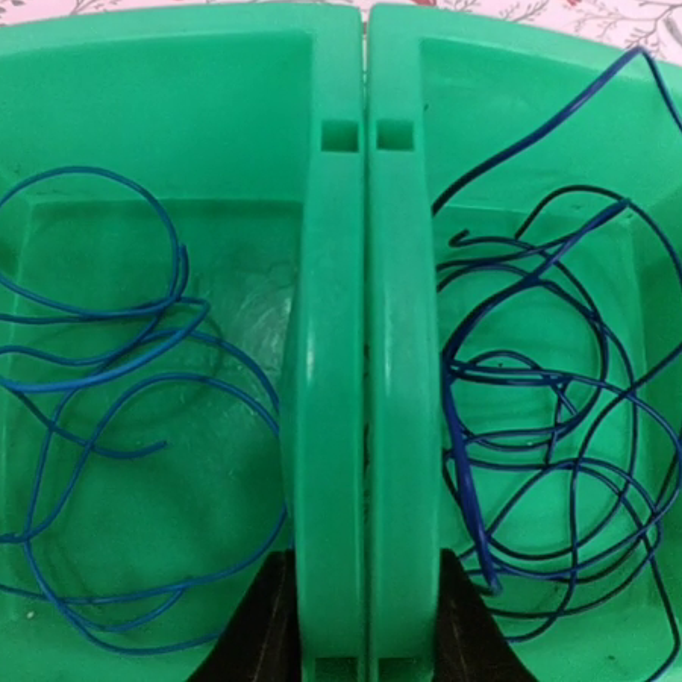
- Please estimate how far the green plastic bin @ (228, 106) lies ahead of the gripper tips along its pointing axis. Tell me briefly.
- 5.9 cm.
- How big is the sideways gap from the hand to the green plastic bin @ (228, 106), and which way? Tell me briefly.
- Best guess: 3.1 cm left.
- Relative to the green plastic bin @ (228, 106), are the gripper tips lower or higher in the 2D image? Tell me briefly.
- The gripper tips are lower in the 2D image.
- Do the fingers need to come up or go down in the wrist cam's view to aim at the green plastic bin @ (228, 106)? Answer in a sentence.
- Nudge it up.
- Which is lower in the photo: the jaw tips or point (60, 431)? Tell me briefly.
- The jaw tips are lower in the photo.
